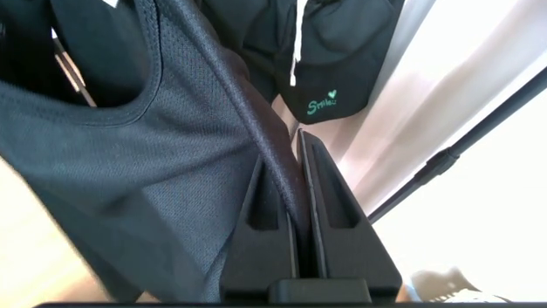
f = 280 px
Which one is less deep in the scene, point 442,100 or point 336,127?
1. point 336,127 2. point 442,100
2.

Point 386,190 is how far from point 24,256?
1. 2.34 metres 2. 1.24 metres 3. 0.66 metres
2.

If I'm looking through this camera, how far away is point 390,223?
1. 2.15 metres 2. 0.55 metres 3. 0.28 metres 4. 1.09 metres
4.

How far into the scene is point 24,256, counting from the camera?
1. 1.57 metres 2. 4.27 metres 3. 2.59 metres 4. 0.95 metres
4.

